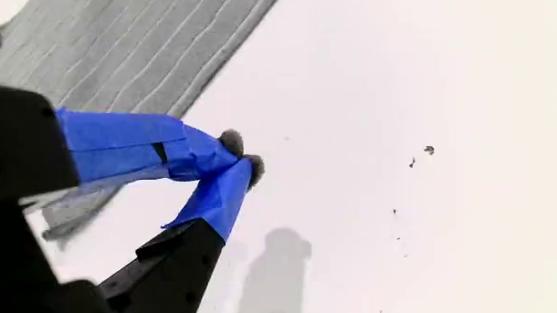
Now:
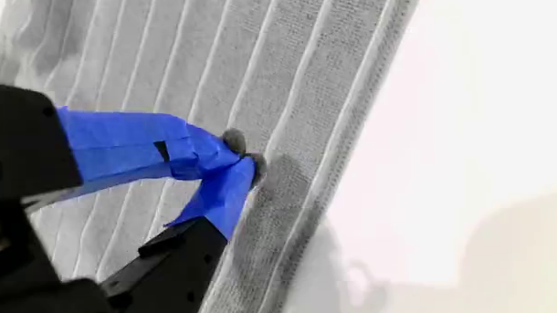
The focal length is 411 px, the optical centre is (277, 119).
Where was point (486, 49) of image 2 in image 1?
out of view
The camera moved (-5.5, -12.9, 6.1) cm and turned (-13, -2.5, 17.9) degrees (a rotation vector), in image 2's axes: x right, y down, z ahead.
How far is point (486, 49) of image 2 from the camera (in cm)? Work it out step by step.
Same point in image 1: out of view, so can't triangulate
Estimated depth ≈ 12.7 cm
